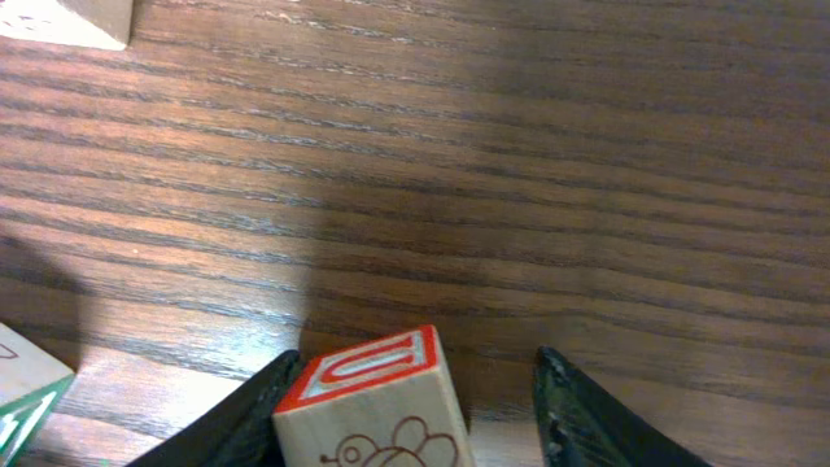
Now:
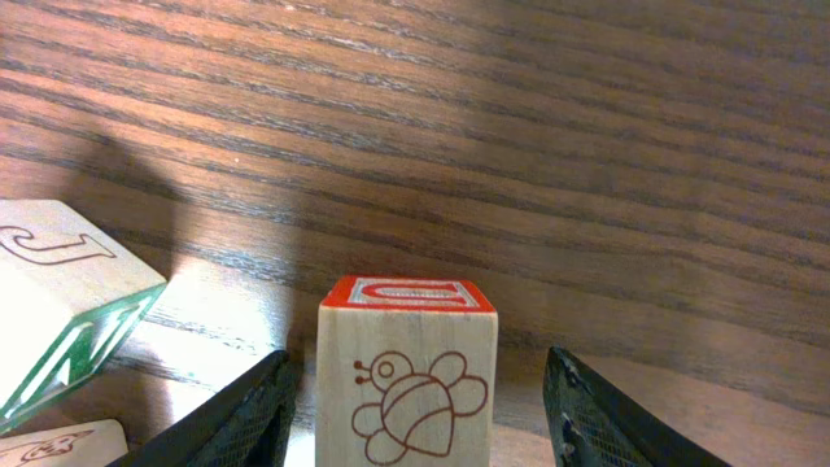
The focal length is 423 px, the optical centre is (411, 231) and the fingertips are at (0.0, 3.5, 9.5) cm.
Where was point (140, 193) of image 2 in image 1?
[45, 289]
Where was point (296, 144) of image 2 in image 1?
[190, 231]
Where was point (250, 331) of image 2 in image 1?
[161, 416]
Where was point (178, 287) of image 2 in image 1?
[86, 376]
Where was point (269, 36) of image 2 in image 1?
[158, 132]
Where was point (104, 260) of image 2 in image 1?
[2, 362]
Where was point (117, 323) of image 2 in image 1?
[15, 423]
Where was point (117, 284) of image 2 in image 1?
[10, 388]
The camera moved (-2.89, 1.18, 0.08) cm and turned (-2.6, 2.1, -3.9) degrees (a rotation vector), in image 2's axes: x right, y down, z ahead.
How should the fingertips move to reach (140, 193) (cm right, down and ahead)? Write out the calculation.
Match in image 1: (45, 289)
Lens distortion: small
Without the rotation = (45, 289) rotated by (2.6, -2.1, 3.9) degrees = (16, 245)
Parallax in x = 16 - 140 = -124 px
Pixels from centre = 16 - 411 = -395 px
Depth = (focal length * move right - pixels from centre * move ahead) / parallax = (423 * (-2.89) - (-395) * 0.08) / (-124) = (-1222.47 - (-31.6)) / (-124) = -1190.87 / (-124) = 9.6 cm
Right of the camera = (x - centre x) * depth / focal length = (140 - 411) * 9.6 / 423 = -6.2 cm
Down from the camera = (y - centre y) * depth / focal length = (193 - 231) * 9.6 / 423 = -0.9 cm
Offset = (right, down, depth) - fingertips = (-6.2, -0.9, 9.6) - (0.0, 3.5, 9.5) = (-6.2, -4.4, 0.1) cm
Between the fingers? no
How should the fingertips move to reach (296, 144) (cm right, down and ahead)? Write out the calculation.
Match in image 1: (190, 231)
Lens distortion: small
Without the rotation = (190, 231) rotated by (2.6, -2.1, 3.9) degrees = (171, 196)
Parallax in x = 171 - 296 = -125 px
Pixels from centre = 171 - 411 = -240 px
Depth = (focal length * move right - pixels from centre * move ahead) / parallax = (423 * (-2.89) - (-240) * 0.08) / (-125) = (-1222.47 - (-19.2)) / (-125) = -1203.27 / (-125) = 9.6 cm
Right of the camera = (x - centre x) * depth / focal length = (296 - 411) * 9.6 / 423 = -2.6 cm
Down from the camera = (y - centre y) * depth / focal length = (144 - 231) * 9.6 / 423 = -2.0 cm
Offset = (right, down, depth) - fingertips = (-2.6, -2.0, 9.6) - (0.0, 3.5, 9.5) = (-2.6, -5.5, 0.1) cm
Between the fingers? no
